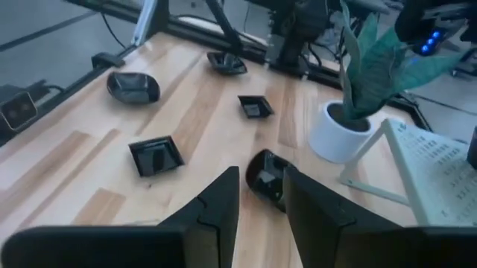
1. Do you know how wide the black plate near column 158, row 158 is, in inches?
approximately 2.4 in
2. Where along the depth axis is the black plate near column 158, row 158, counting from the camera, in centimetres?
approximately 34.9 cm
